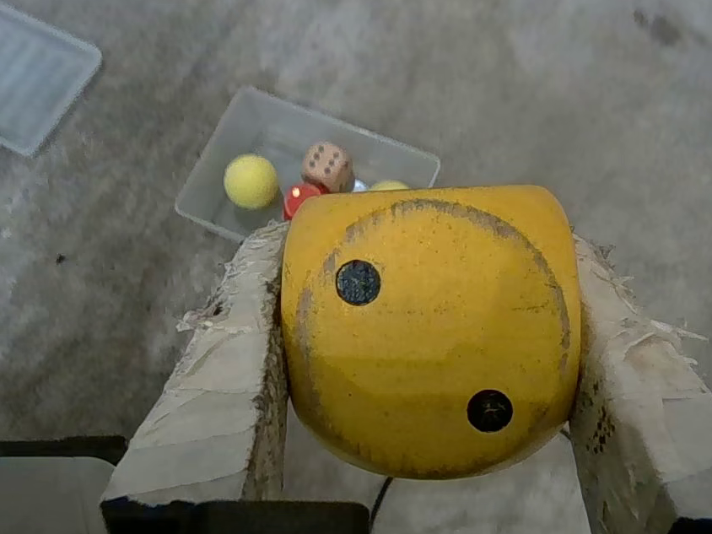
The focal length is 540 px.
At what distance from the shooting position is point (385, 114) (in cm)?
72.2

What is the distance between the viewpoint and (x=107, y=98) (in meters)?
0.765

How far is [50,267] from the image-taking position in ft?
2.302

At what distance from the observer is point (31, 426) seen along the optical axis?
648 mm

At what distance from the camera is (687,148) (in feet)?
2.218

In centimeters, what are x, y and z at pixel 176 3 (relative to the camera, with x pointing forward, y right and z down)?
(80.1, -26.2, -38.5)

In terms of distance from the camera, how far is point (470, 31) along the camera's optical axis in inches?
29.45

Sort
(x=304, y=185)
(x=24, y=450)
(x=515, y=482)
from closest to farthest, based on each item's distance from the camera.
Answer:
(x=24, y=450)
(x=515, y=482)
(x=304, y=185)

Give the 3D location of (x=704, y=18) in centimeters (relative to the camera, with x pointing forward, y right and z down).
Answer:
(72.7, 48.1, -34.2)

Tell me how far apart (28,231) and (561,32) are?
763 millimetres

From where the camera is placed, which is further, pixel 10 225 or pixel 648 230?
pixel 10 225

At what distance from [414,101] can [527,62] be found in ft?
0.538

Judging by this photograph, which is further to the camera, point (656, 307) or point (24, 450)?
point (656, 307)

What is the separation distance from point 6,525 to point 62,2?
2.459ft

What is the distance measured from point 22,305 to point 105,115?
27.6 centimetres

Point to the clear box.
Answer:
(237,130)

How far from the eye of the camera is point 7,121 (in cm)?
76.6

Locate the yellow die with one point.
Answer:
(427,331)

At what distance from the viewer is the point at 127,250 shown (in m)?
0.699
